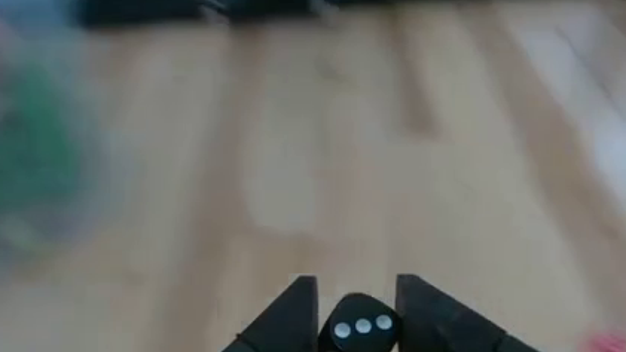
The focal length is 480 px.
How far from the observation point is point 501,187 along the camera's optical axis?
0.28m

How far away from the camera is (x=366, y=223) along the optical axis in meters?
0.27

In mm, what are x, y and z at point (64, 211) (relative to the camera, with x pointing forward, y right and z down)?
(299, -155, 22)

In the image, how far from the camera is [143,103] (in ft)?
1.26

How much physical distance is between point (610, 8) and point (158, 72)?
399mm

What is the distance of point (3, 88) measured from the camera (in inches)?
9.17

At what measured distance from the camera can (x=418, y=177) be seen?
0.971 ft

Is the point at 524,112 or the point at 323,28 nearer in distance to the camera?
the point at 524,112

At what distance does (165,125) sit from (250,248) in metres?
0.14

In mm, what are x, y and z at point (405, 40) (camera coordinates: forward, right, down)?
(420, 79, -115)

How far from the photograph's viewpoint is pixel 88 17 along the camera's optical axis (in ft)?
1.66

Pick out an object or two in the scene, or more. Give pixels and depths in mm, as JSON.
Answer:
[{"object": "small black die", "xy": [359, 339], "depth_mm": 97}, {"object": "table", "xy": [491, 164], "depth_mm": 299}]

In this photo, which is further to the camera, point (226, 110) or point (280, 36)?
point (280, 36)

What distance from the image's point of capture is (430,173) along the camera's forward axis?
0.30 m

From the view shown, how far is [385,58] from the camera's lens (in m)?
0.40

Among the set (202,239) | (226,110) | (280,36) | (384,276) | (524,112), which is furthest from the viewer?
(280,36)

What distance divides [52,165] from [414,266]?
23.8 cm

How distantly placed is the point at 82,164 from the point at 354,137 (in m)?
0.19
